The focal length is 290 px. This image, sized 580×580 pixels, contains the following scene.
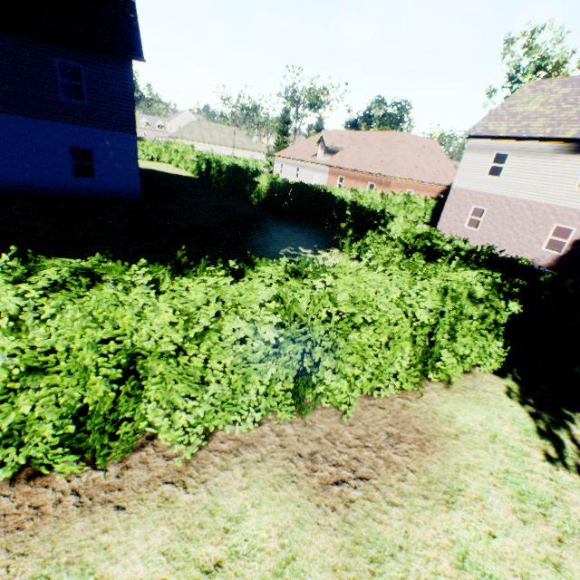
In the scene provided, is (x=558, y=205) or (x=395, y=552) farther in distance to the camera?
(x=558, y=205)

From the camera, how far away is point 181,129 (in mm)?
69188

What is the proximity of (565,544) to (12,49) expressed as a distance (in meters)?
21.9

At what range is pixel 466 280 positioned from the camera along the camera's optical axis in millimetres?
5547

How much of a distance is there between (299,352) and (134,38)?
18.7 metres

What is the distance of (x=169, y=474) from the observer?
11.7 ft

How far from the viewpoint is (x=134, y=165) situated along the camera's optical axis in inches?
632

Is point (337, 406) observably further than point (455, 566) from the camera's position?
Yes

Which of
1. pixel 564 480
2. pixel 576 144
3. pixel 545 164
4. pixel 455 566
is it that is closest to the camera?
pixel 455 566

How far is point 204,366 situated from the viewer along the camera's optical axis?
359 cm

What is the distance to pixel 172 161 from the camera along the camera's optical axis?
1539 inches

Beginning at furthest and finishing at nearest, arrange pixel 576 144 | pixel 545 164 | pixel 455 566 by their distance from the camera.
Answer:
pixel 545 164 > pixel 576 144 > pixel 455 566

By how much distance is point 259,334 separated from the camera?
3580 mm

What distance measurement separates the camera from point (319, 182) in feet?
119

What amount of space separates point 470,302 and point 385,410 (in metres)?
2.42

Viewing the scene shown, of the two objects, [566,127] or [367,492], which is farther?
[566,127]

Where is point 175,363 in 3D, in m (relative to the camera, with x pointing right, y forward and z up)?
(-1.29, 3.26, -0.83)

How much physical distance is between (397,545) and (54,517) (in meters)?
3.71

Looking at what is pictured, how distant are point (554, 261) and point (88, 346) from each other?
22.6 meters

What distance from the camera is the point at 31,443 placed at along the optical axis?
121 inches

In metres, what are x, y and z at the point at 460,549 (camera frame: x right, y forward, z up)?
(1.96, 3.33, -2.98)

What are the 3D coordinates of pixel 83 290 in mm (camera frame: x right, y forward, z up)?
(-2345, 3299, -5)

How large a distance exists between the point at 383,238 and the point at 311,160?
99.6ft
